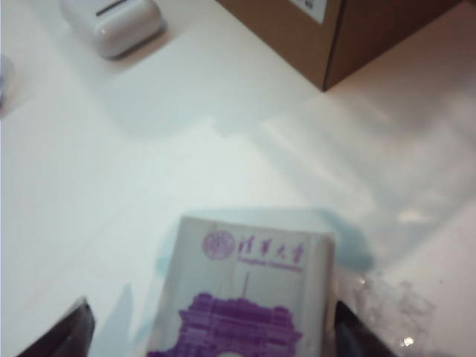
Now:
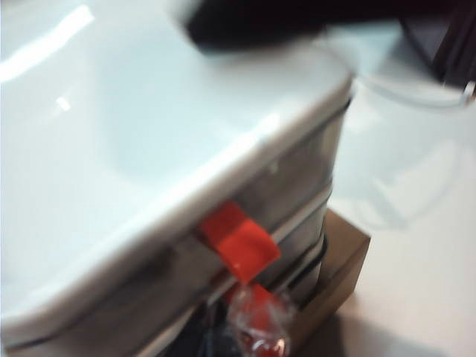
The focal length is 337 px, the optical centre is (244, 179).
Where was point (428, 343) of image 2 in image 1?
out of view
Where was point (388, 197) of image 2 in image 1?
out of view
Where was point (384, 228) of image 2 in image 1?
out of view
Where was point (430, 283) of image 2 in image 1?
out of view
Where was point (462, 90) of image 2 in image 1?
out of view
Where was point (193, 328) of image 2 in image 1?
on the gripper
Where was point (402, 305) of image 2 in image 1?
out of view
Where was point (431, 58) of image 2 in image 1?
out of view
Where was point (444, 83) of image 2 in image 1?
out of view
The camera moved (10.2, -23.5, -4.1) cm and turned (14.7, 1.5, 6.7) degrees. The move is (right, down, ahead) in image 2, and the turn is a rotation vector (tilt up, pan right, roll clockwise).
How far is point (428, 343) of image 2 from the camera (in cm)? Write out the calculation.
Match in image 1: out of view, so can't triangulate
Depth ≈ 28.2 cm
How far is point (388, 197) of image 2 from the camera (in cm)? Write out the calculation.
Match in image 1: out of view, so can't triangulate
Depth ≈ 37.9 cm
